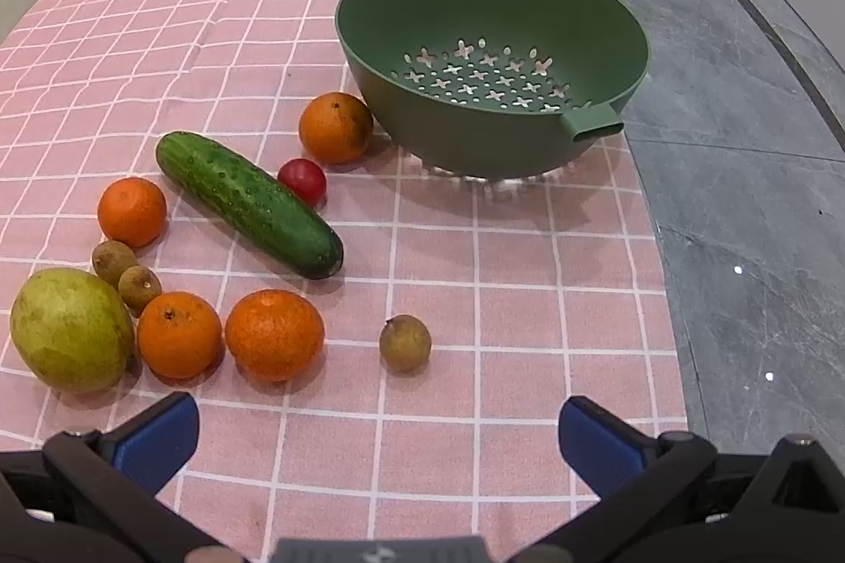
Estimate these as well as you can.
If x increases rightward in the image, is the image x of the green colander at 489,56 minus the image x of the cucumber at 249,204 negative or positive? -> Positive.
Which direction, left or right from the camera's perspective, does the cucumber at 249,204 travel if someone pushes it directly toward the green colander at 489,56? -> Right.
